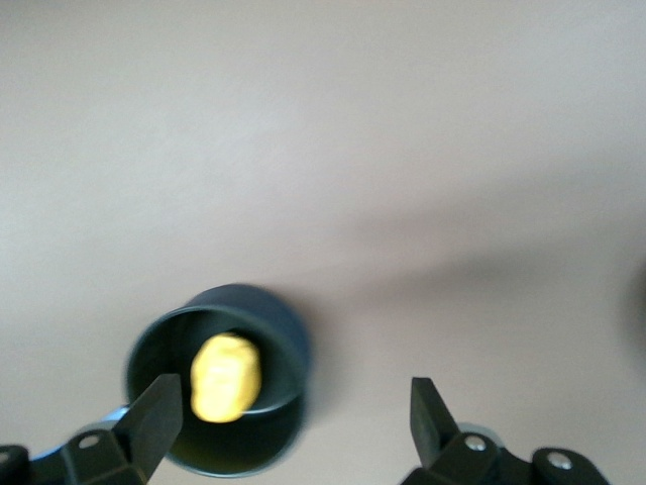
How far left/right, up/down and in/out from the fingertips is the pot near x=242, y=449? Roughly is fine.
69 mm to the left, then 165 mm down, then 200 mm forward
depth from camera for the potato near x=225, y=378
Roughly is fine.
354 mm
gripper has to go right for the potato near x=225, y=378?
No
